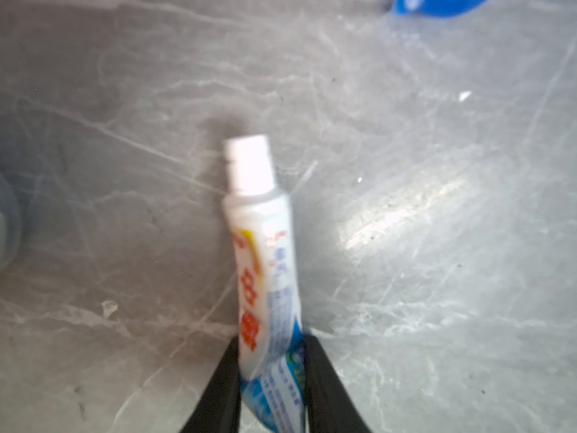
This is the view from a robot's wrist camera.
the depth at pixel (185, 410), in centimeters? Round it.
Its depth is about 10 centimeters.
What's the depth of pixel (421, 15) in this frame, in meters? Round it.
I'd estimate 0.07 meters.
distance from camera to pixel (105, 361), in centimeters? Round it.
Roughly 9 centimeters.
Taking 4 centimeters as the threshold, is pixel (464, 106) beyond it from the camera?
yes
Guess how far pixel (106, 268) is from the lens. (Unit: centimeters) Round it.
Its depth is about 8 centimeters.
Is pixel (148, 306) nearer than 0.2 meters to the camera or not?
yes
